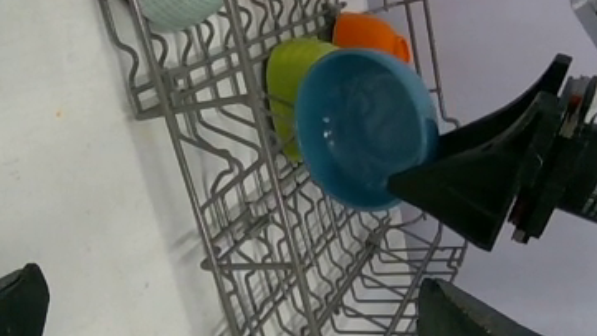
### Robot self-check: advance 20 centimetres in gripper direction; still short of the green bowl at (293, 58)?
(A) No (B) Yes
(B)

### Robot self-check: advance 12 centimetres in gripper direction; still short of the blue bowl at (366, 124)?
(A) No (B) Yes
(B)

### Estimate the left/right move needed to align the gripper with the blue bowl at (366, 124).
(A) left 8.1 centimetres (B) right 8.1 centimetres
(B)

